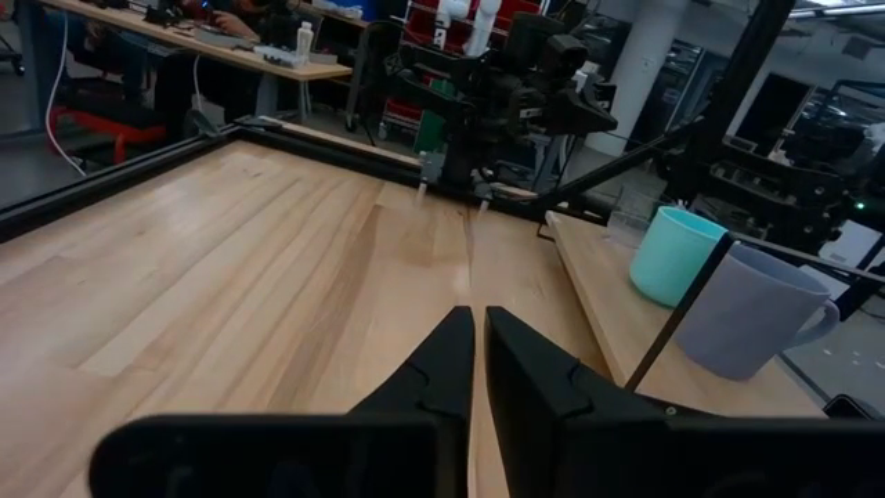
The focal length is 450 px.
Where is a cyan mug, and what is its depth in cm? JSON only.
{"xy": [675, 256], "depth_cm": 47.2}
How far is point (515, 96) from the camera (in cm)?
54.9
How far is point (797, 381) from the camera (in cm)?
44.5
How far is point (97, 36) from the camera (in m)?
2.158
